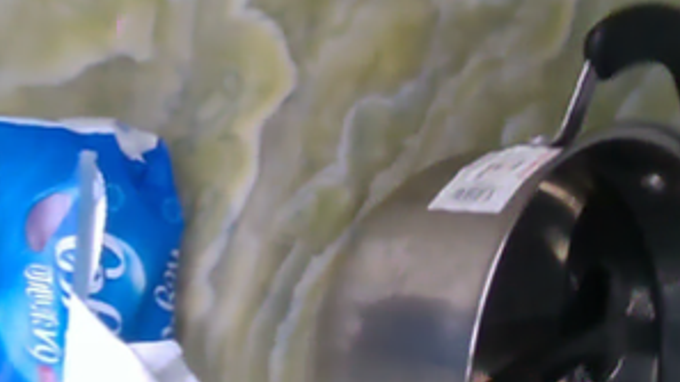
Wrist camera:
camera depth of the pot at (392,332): 421 millimeters
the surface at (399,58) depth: 533 millimeters
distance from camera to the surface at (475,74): 571 millimeters
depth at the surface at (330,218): 503 millimeters
